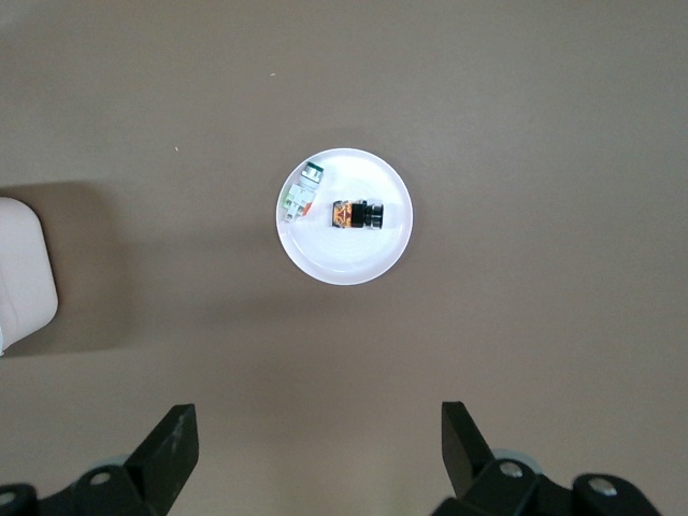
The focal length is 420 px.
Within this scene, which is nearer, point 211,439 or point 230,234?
point 230,234

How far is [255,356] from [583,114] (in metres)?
0.563

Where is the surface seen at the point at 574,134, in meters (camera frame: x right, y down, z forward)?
(0.299, -0.164, 0.541)

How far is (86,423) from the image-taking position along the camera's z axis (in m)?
0.664

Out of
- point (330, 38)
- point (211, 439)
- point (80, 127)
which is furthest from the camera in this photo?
point (211, 439)

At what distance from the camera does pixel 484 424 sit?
0.623 meters

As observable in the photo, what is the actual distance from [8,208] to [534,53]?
71.8cm

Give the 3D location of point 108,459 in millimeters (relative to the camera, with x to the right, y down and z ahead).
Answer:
(-390, 327, 674)

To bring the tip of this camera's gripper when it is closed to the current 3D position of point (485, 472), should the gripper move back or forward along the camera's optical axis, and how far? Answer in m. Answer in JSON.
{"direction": "back", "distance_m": 0.058}

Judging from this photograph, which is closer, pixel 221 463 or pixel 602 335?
pixel 602 335

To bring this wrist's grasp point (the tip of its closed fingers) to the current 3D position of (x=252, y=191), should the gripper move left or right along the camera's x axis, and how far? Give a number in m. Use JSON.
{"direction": "left", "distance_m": 0.121}

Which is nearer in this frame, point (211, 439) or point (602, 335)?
point (602, 335)

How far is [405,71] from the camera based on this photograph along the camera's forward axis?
0.539 m

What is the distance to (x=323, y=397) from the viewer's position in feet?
2.068

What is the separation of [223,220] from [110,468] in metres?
0.504

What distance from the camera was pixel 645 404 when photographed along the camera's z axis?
1.975 ft

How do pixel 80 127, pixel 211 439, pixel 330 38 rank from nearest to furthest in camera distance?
pixel 330 38, pixel 80 127, pixel 211 439

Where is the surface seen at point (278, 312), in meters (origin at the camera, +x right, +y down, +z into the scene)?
(-0.099, 0.077, 0.610)

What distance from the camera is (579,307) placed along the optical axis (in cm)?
58.2

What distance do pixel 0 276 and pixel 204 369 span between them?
285mm

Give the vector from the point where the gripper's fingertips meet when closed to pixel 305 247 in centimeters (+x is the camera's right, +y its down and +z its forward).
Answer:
(-4.6, -7.7, 42.0)

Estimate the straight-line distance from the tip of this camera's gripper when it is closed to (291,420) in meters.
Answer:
0.518

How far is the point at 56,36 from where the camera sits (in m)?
0.557

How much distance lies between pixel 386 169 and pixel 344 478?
48.1 centimetres

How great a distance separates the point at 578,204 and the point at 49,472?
921 mm

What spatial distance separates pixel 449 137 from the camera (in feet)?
1.807

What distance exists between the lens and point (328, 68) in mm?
544
